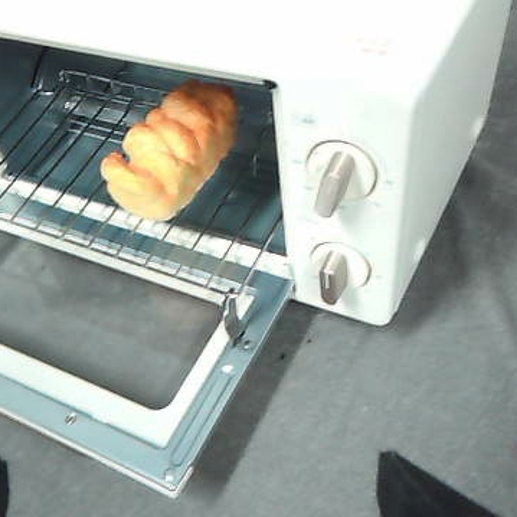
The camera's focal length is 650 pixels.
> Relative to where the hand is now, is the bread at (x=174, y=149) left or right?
Left for the bread at (x=174, y=149).
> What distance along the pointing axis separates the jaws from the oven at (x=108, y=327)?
0.356 meters.
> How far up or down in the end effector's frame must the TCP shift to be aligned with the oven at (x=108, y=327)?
Shift 0.114 meters down.
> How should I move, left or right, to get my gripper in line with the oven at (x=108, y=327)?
The answer is left.
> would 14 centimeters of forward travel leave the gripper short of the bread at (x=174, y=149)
yes
